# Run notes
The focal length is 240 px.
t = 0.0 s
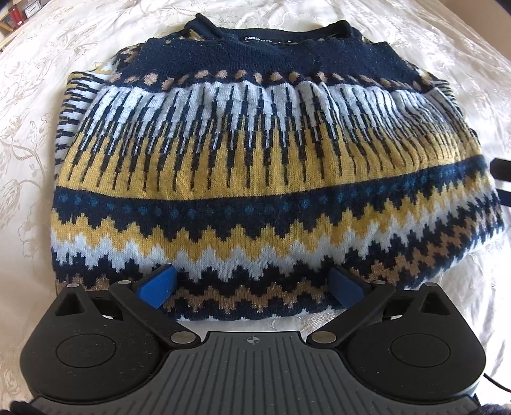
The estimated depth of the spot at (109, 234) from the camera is 126 millimeters.
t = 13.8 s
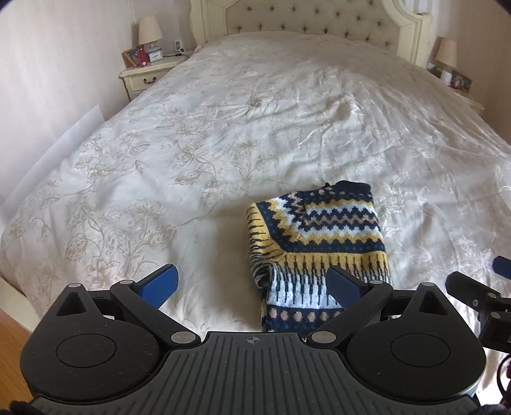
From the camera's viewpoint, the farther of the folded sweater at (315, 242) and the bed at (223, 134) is the bed.
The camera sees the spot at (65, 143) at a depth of 1073 millimeters.
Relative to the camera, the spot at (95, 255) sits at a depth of 331 millimeters.
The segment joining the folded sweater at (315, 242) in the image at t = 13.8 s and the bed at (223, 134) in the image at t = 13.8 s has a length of 379 millimeters.
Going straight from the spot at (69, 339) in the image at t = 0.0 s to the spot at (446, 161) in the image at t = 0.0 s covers 254 millimeters.
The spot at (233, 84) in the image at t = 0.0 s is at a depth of 162 millimeters.
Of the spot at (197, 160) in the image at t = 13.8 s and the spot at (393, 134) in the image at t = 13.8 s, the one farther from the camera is the spot at (393, 134) in the image at t = 13.8 s.
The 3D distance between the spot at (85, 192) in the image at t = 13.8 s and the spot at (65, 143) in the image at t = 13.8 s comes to 1070 millimeters.
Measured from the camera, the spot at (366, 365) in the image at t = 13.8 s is 46 millimeters away.
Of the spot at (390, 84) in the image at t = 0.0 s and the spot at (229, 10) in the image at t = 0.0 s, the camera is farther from the spot at (229, 10) in the image at t = 0.0 s.
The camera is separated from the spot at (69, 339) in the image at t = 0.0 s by 48 millimeters.
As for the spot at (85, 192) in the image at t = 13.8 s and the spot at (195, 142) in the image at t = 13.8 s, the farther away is the spot at (195, 142) in the image at t = 13.8 s.
